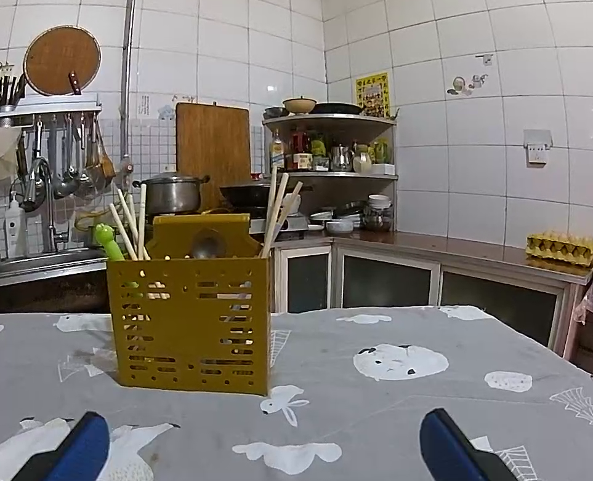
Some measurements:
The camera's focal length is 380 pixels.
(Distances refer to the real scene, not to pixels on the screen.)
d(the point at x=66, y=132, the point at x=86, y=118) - 11 centimetres
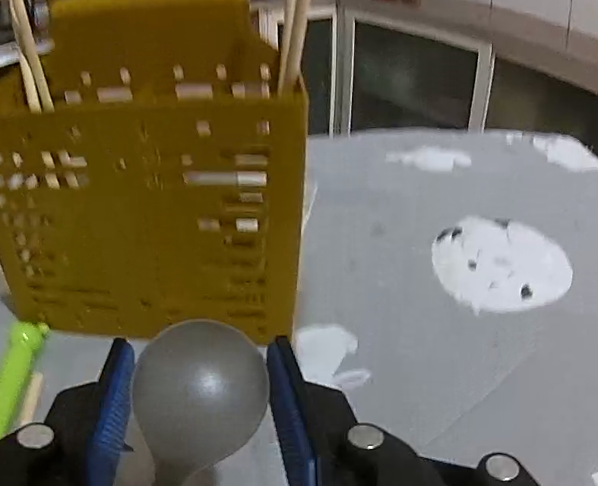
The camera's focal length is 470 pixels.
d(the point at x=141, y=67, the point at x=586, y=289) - 31 centimetres
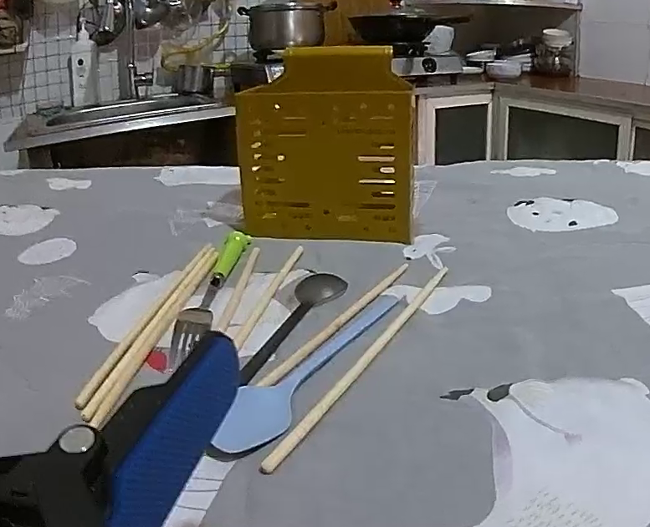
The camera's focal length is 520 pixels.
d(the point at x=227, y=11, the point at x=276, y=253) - 151 centimetres
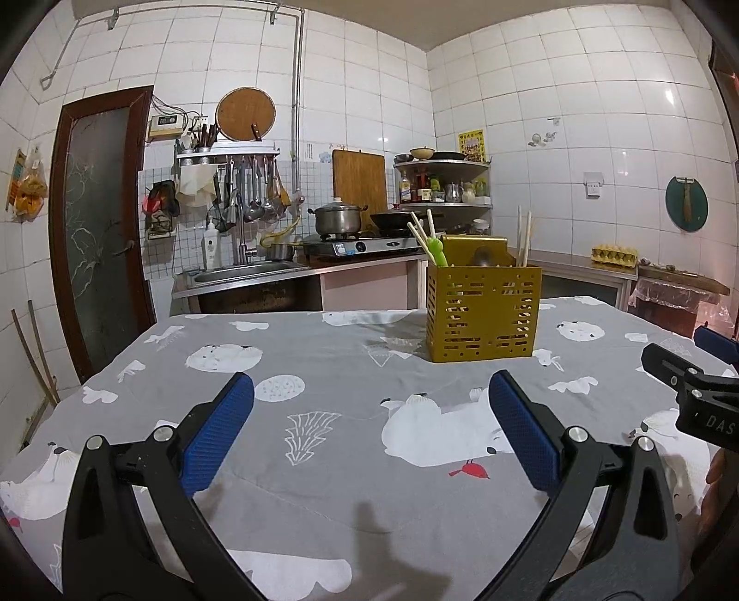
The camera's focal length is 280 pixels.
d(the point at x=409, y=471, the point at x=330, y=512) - 7 centimetres
